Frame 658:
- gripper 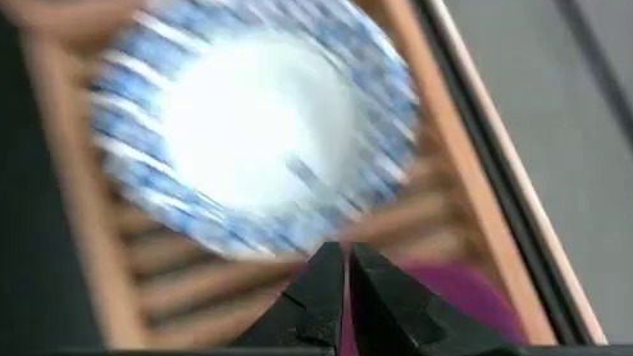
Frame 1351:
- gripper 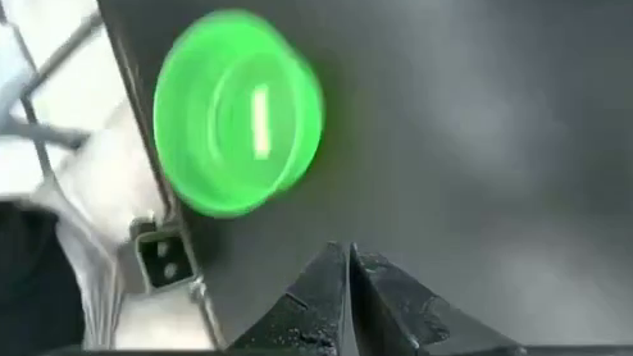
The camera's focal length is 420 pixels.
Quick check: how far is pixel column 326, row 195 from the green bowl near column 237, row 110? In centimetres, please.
approximately 8.9 centimeters
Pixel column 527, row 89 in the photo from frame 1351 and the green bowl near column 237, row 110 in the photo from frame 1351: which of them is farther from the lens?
the green bowl near column 237, row 110 in the photo from frame 1351
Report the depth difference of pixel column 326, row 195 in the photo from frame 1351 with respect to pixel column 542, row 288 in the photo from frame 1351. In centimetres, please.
approximately 6.4 centimeters
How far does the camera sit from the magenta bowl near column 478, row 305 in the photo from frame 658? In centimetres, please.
approximately 22.6 centimeters
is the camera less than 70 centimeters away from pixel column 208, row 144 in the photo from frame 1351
yes
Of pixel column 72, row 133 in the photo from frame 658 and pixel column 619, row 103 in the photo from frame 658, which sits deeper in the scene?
pixel column 619, row 103 in the photo from frame 658
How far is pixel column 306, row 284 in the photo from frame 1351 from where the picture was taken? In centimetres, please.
approximately 7.9 centimeters
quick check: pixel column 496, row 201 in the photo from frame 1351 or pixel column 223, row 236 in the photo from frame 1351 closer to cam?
pixel column 496, row 201 in the photo from frame 1351
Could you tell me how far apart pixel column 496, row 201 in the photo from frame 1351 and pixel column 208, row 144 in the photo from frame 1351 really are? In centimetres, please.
approximately 19.1 centimeters
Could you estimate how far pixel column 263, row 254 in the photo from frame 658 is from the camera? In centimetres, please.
approximately 21.9 centimeters
